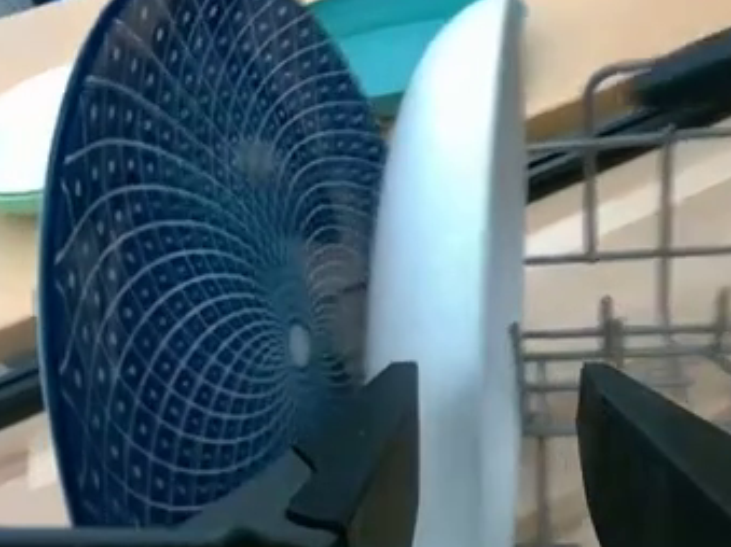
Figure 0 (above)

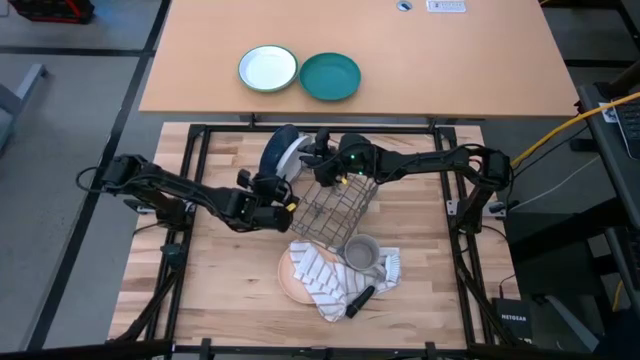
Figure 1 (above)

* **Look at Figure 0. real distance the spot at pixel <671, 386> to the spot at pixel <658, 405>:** 24.4 cm.
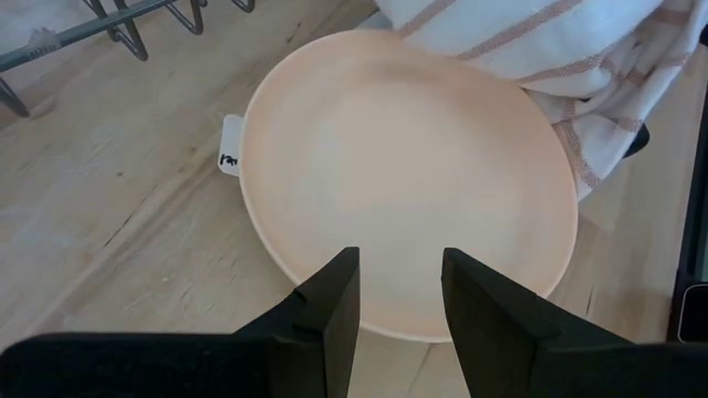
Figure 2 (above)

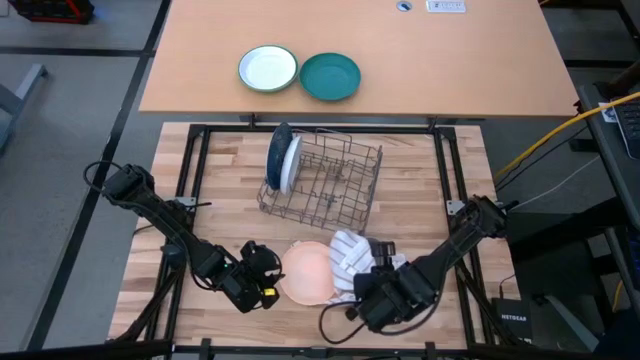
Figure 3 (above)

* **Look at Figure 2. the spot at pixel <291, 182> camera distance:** 20.6 cm.
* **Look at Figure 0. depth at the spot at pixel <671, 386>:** 30.6 cm.
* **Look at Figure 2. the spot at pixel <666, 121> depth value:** 31.8 cm.
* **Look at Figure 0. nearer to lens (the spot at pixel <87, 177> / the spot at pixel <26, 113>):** The spot at pixel <87, 177>.
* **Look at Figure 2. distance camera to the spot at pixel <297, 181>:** 20.8 cm.
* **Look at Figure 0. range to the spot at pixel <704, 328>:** 32.3 cm.
